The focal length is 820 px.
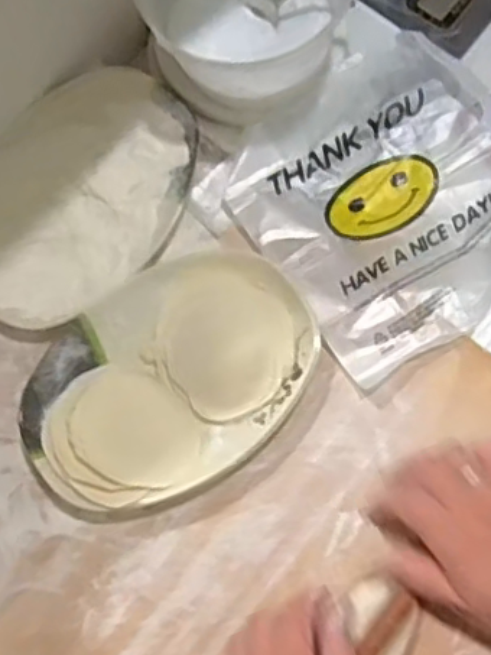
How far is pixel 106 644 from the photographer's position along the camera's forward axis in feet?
1.72

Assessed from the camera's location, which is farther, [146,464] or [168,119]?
[168,119]

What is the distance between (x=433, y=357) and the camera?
1.798 feet

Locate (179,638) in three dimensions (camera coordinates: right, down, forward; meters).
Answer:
(-0.041, 0.196, 0.519)

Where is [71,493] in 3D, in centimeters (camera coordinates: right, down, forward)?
(-10.8, 10.5, 52.7)

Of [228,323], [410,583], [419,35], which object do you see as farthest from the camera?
[419,35]

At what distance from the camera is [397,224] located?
58.6cm

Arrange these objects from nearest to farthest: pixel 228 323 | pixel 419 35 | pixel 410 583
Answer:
pixel 410 583, pixel 228 323, pixel 419 35

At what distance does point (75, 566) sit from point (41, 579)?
0.076ft

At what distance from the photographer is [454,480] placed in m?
0.48

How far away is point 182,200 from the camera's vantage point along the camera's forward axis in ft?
1.91

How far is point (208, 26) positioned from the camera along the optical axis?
590mm

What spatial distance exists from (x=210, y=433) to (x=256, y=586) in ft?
0.34

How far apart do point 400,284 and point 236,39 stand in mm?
209

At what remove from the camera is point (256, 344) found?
533mm

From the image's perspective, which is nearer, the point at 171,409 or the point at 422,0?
the point at 171,409

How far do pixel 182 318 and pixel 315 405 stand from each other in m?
0.10

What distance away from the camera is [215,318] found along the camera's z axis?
0.54m

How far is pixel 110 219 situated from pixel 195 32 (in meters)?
0.14

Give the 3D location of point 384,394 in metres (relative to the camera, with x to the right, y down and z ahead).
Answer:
(0.094, 0.045, 0.541)

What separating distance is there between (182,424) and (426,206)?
0.24 meters

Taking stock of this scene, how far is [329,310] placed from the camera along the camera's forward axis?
0.55 meters
